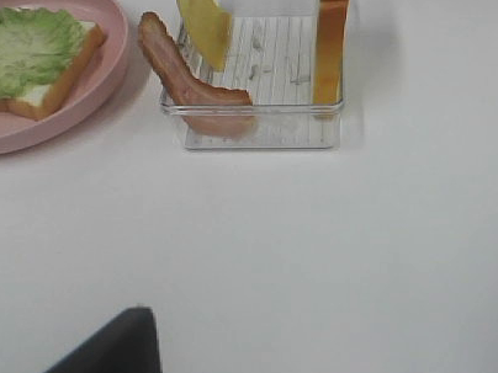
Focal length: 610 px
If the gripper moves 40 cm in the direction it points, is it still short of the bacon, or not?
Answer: no
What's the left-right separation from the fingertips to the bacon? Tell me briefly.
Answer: Something like 9.8 cm left.
